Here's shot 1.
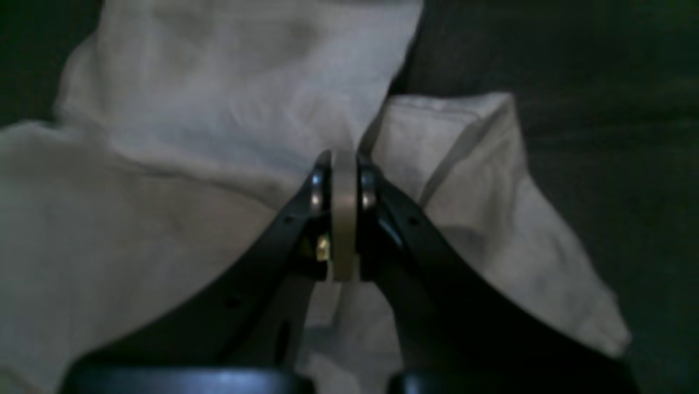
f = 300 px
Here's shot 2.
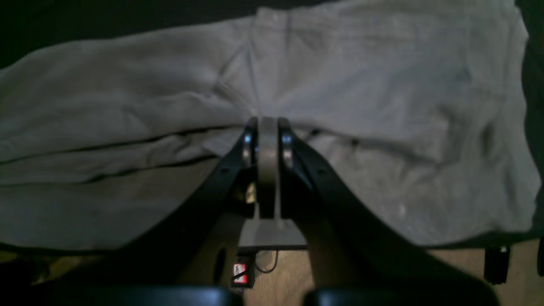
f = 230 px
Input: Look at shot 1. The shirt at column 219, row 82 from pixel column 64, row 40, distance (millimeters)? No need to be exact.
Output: About 126 mm.
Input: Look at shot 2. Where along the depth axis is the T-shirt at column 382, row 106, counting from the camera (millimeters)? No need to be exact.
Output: It's 201 mm away.
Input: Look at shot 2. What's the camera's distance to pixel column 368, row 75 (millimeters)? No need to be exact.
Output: Around 201 mm.
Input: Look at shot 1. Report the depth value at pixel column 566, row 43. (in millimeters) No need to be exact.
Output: Roughly 149 mm.
